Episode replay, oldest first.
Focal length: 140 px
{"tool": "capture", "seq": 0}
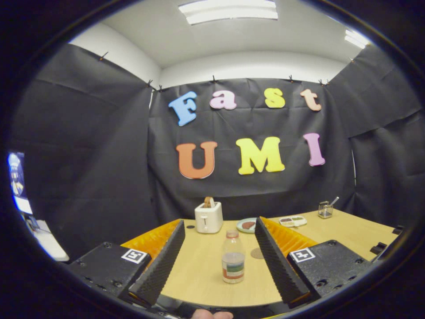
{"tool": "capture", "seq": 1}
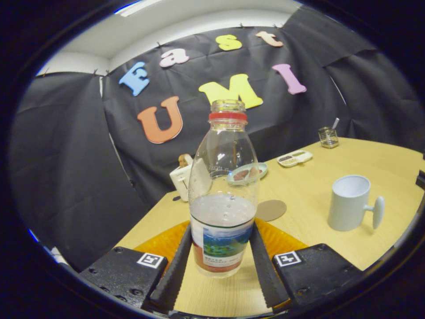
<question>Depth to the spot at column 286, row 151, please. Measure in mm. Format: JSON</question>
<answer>{"estimate_mm": 833}</answer>
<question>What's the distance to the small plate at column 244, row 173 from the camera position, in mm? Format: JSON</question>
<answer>{"estimate_mm": 98}</answer>
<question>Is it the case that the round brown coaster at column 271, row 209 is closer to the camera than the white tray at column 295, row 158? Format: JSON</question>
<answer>{"estimate": true}</answer>
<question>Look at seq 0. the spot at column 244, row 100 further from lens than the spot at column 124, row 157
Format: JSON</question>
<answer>{"estimate": true}</answer>
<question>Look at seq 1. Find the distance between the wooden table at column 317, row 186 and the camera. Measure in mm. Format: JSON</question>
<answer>{"estimate_mm": 360}</answer>
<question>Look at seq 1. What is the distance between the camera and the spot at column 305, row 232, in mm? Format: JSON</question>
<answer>{"estimate_mm": 215}</answer>
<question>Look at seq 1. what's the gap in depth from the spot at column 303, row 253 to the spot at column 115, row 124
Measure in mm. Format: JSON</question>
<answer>{"estimate_mm": 771}</answer>
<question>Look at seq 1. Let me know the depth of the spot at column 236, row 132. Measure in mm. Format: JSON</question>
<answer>{"estimate_mm": 103}</answer>
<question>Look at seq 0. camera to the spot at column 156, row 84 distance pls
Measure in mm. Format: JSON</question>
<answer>{"estimate_mm": 1837}</answer>
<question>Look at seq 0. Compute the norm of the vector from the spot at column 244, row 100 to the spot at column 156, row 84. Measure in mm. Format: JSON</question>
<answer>{"estimate_mm": 1581}</answer>
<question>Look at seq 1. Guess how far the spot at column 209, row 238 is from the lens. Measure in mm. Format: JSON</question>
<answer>{"estimate_mm": 98}</answer>
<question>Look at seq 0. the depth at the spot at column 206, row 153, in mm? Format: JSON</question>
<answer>{"estimate_mm": 1057}</answer>
